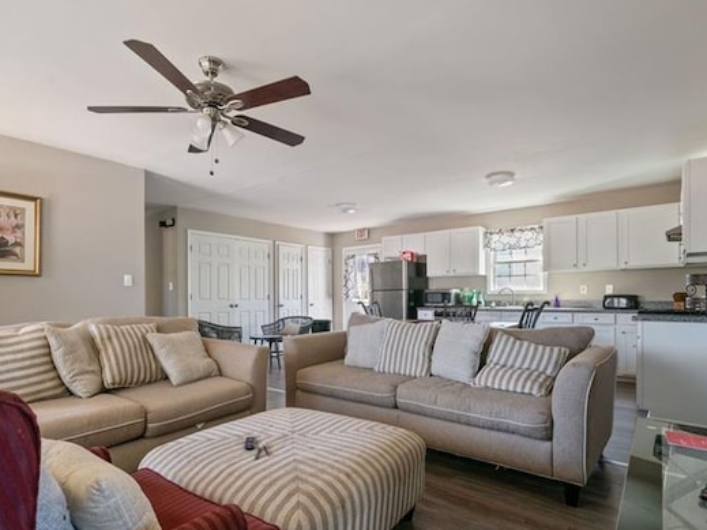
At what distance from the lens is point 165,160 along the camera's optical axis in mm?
3889

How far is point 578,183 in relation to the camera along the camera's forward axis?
495cm

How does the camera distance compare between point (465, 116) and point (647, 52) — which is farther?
point (465, 116)

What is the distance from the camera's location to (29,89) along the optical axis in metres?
2.50

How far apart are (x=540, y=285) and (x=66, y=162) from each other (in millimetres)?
6100

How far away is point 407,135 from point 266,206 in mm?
3137

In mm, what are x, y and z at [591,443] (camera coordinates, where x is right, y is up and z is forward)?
(1245, -935, 2136)

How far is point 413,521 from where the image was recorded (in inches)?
76.0

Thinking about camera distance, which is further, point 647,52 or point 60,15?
point 647,52

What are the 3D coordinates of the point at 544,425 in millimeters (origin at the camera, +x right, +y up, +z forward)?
(1003, -848, 2144)

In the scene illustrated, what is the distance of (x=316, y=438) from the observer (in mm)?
1771

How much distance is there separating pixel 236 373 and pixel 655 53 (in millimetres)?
3295

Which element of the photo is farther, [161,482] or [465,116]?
[465,116]

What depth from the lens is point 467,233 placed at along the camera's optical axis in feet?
21.3

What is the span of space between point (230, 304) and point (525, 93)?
5.24 m

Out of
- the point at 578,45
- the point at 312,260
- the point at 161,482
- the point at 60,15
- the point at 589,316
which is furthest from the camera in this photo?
the point at 312,260

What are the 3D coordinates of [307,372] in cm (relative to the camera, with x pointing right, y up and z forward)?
(-38, -86, 319)

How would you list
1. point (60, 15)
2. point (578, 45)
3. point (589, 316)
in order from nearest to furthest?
point (60, 15), point (578, 45), point (589, 316)

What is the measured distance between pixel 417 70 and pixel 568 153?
2.24 metres

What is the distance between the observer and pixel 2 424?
0.58 metres

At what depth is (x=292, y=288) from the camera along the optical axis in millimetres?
7649

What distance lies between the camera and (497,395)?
2.37 m

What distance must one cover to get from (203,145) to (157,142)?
45.8 inches
